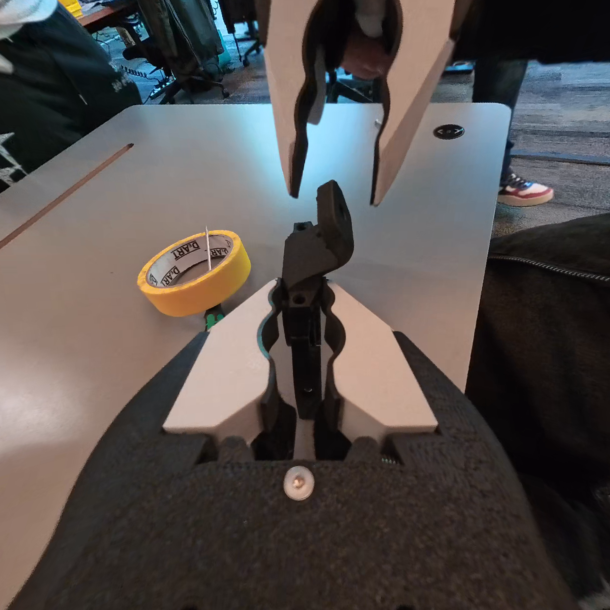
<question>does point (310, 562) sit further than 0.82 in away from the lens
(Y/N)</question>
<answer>Y</answer>
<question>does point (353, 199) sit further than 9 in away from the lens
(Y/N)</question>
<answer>Y</answer>
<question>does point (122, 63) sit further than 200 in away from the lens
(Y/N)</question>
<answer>N</answer>
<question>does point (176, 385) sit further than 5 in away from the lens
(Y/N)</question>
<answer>N</answer>
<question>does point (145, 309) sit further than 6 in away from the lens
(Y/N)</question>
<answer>Y</answer>
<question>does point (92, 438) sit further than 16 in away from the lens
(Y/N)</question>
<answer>N</answer>
